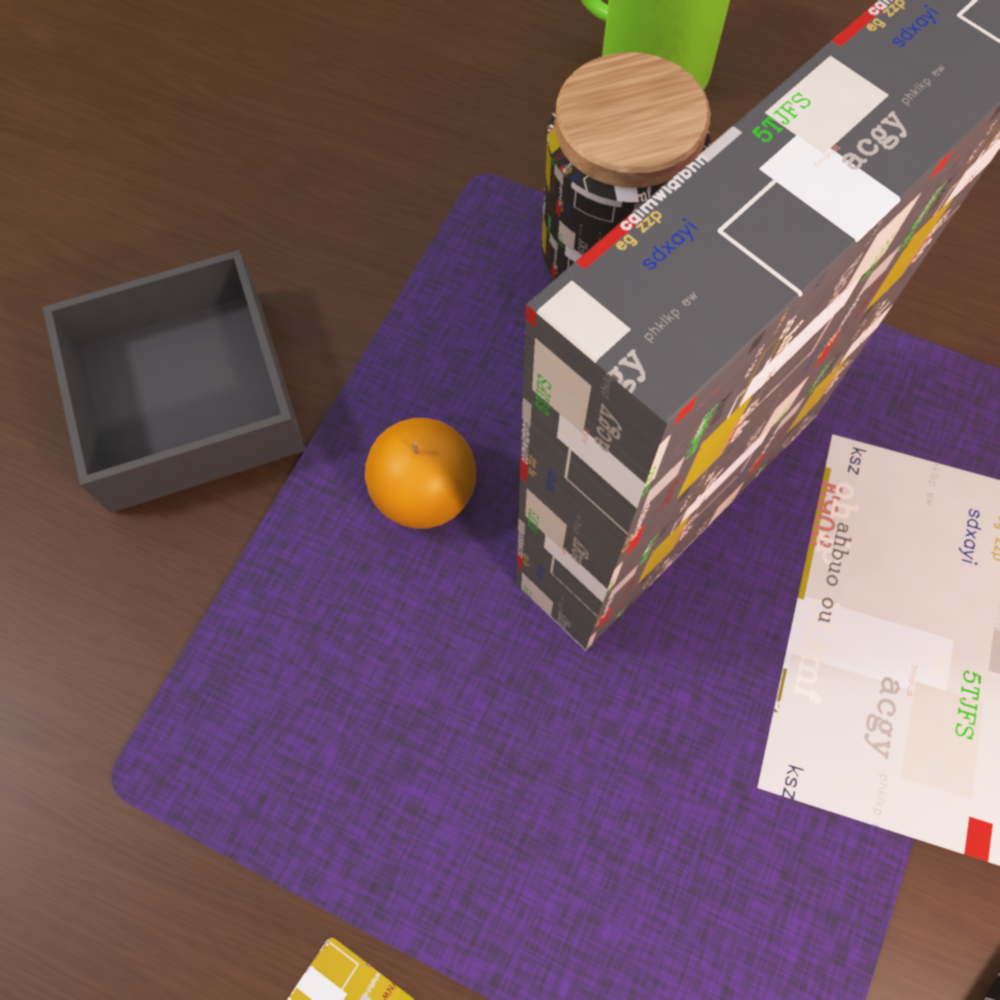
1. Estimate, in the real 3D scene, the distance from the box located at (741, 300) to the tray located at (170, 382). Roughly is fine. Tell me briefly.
Roughly 16 in.
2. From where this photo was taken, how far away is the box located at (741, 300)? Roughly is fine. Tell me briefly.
Somewhere near 11 in.
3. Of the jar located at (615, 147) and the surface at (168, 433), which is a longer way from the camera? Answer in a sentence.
The surface at (168, 433) sits farther back.
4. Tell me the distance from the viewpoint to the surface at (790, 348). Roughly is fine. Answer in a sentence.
It's roughly 13 in from the lens.
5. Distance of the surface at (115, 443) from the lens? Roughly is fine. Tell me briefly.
Around 22 in.
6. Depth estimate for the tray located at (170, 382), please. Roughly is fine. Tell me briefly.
Depth: 23 in.
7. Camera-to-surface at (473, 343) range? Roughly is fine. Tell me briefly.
About 23 in from the camera.
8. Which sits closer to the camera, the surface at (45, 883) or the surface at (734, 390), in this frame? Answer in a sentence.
The nearer one is the surface at (734, 390).
